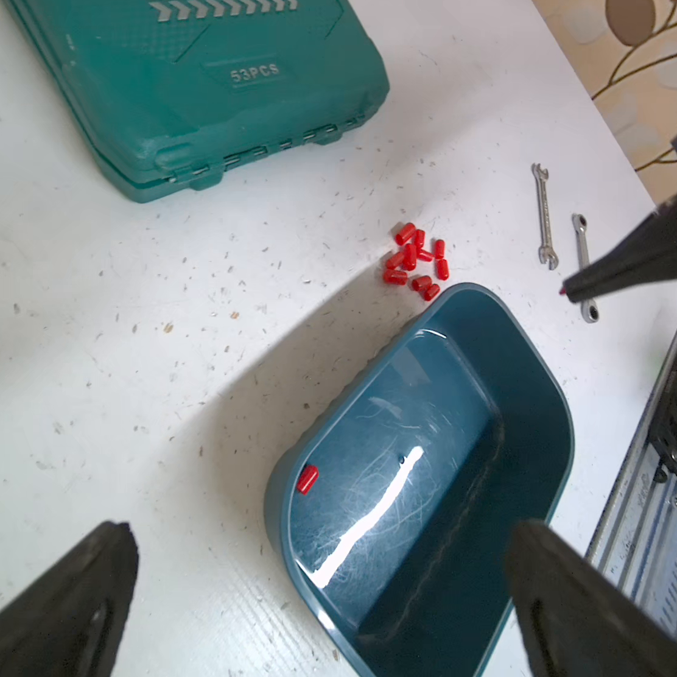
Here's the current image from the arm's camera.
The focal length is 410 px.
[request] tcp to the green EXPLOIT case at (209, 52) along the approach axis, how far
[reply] About 246 mm along the axis.
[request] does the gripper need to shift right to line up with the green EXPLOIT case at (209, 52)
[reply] no
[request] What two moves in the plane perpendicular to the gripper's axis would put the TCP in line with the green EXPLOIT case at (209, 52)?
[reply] It's 73 mm to the left and 109 mm up.
